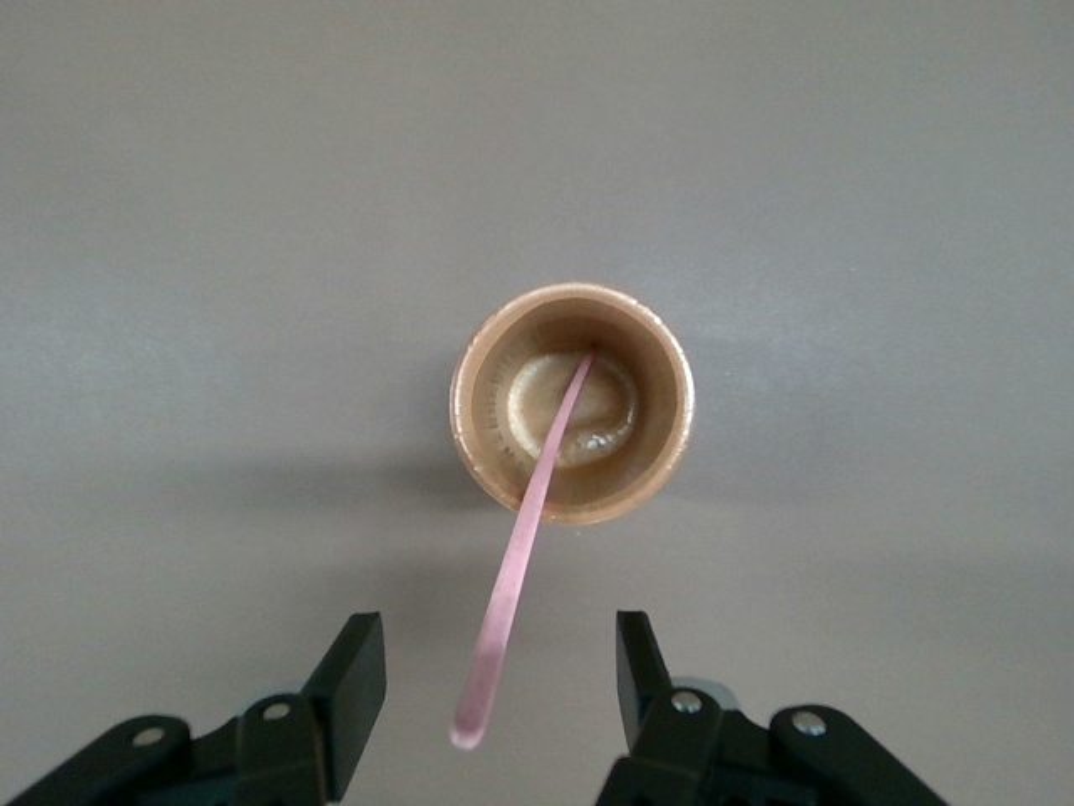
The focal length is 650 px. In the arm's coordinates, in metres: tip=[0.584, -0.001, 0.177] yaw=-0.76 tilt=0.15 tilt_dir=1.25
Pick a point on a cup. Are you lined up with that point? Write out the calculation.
Cup: pixel (663, 360)
Spot straight below the gripper: (498, 642)
Offset right in the image ≈ 0.051 m
Offset up in the image ≈ 0.076 m
Image right, in the arm's axes = (cos(yaw), sin(yaw)) = (cos(-0.76), sin(-0.76)) = (0.725, -0.689)
Image up, in the arm's axes = (-sin(yaw), cos(yaw)) = (0.689, 0.725)
Move = offset right × image right + offset up × image up = 0.051 × (0.725, -0.689) + 0.076 × (0.689, 0.725) = (0.089, 0.020) m
Goal = tip + move = (0.584, -0.001) + (0.089, 0.020) = (0.673, 0.019) m
Distance to move = √(0.089² + 0.020²) = 0.091 m
Lined up (within 0.02 m)? 0.091 ≥ 0.02, so no
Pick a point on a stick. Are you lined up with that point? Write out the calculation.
Stick: pixel (519, 565)
Spot straight below the gripper: (498, 642)
Offset right in the image ≈ 0.003 m
Offset up in the image ≈ 0.015 m
Image right, in the arm's axes = (cos(yaw), sin(yaw)) = (cos(-0.76), sin(-0.76)) = (0.725, -0.689)
Image up, in the arm's axes = (-sin(yaw), cos(yaw)) = (0.689, 0.725)
Move = offset right × image right + offset up × image up = 0.003 × (0.725, -0.689) + 0.015 × (0.689, 0.725) = (0.013, 0.009) m
Goal = tip + move = (0.584, -0.001) + (0.013, 0.009) = (0.597, 0.008) m
Distance to move = √(0.013² + 0.009²) = 0.016 m
Lined up (within 0.02 m)? 0.016 < 0.02, so yes
